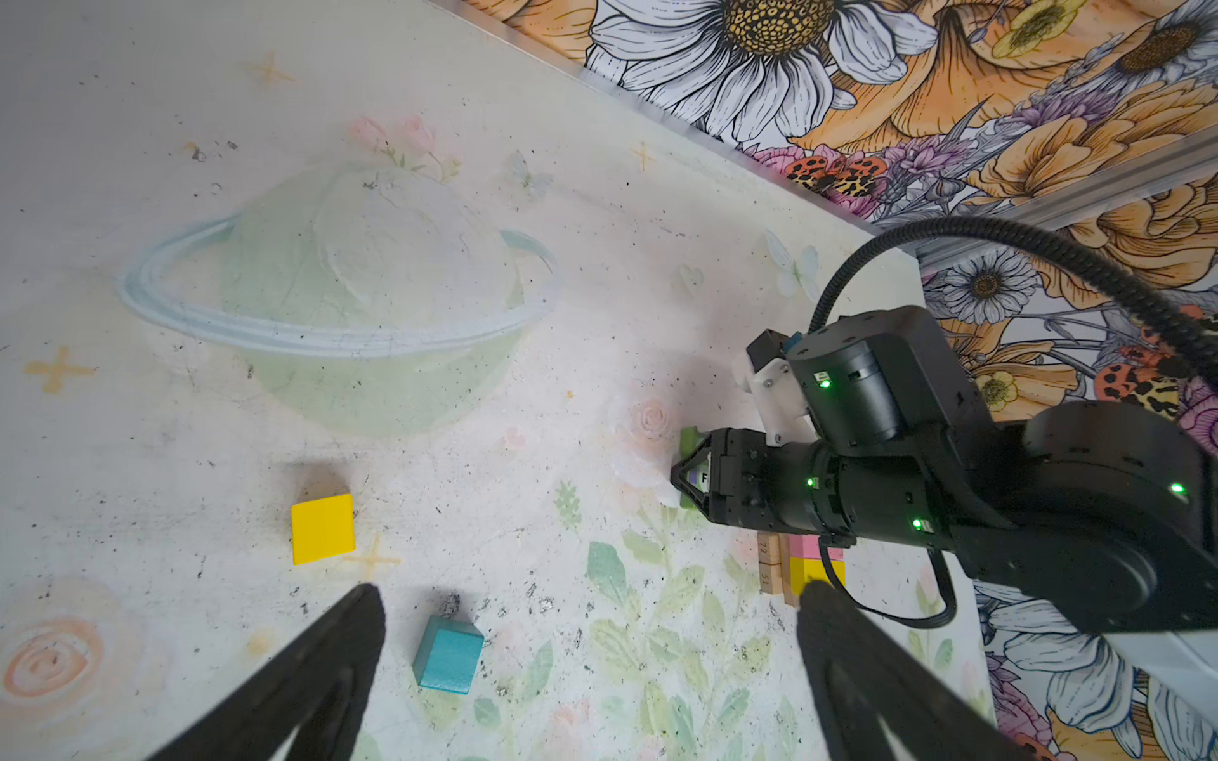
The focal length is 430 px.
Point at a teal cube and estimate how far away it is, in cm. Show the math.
Location: (448, 654)
Endpoints: (419, 647), (477, 664)
Span in pixels = √((477 - 419)² + (664 - 647)²) = 60 px
Actual span ≈ 3.7 cm
Distance = focal length × actual span / span in pixels = 430 × 3.7 / 60 = 26.5 cm
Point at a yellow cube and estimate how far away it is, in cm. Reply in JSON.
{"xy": [322, 528], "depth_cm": 24.0}
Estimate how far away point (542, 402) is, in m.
0.351
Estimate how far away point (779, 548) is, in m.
0.424
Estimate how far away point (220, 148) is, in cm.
28.0
